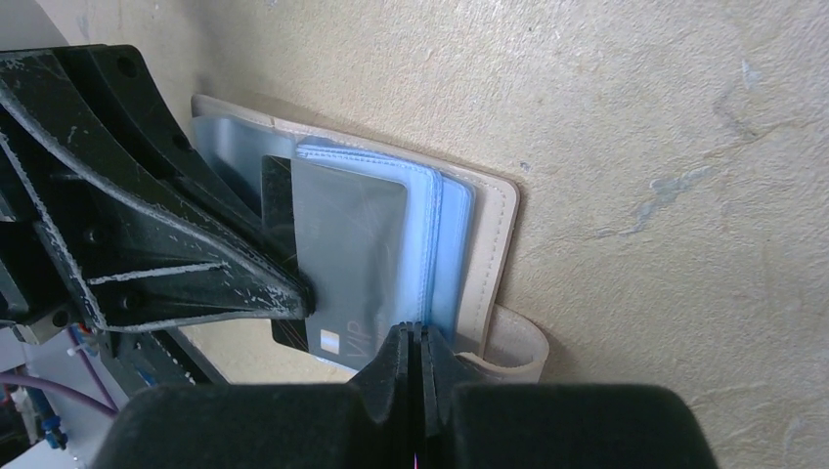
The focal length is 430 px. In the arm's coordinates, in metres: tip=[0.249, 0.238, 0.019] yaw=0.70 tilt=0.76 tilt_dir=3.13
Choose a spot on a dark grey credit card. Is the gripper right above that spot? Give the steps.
Dark grey credit card: pixel (347, 244)
Spot straight below the gripper: (416, 315)
Gap right in the image ≈ -0.025 m
Gap up in the image ≈ 0.023 m
Image right, in the arm's axes = (cos(yaw), sin(yaw)) = (cos(0.70), sin(0.70)) = (0.765, 0.644)
Image up, in the arm's axes = (-sin(yaw), cos(yaw)) = (-0.644, 0.765)
Move = gap right · image right + gap up · image up = -0.025 · (0.765, 0.644) + 0.023 · (-0.644, 0.765) = (-0.034, 0.001) m
New position = tip + move = (0.249, 0.238) + (-0.034, 0.001) = (0.215, 0.239) m
Distance to move = √((-0.034)² + 0.001²) = 0.034 m
Lined up (within 0.02 m)? 0.034 ≥ 0.02, so no
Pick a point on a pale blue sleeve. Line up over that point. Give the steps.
Pale blue sleeve: pixel (445, 234)
Spot straight below the gripper: (416, 315)
Gap right in the image ≈ 0.010 m
Gap up in the image ≈ 0.031 m
Image right, in the arm's axes = (cos(yaw), sin(yaw)) = (cos(0.70), sin(0.70)) = (0.765, 0.644)
Image up, in the arm's axes = (-sin(yaw), cos(yaw)) = (-0.644, 0.765)
Move = gap right · image right + gap up · image up = 0.010 · (0.765, 0.644) + 0.031 · (-0.644, 0.765) = (-0.012, 0.030) m
New position = tip + move = (0.249, 0.238) + (-0.012, 0.030) = (0.237, 0.268) m
Distance to move = √((-0.012)² + 0.030²) = 0.032 m
Already lined up (within 0.02 m)? 0.032 ≥ 0.02, so no
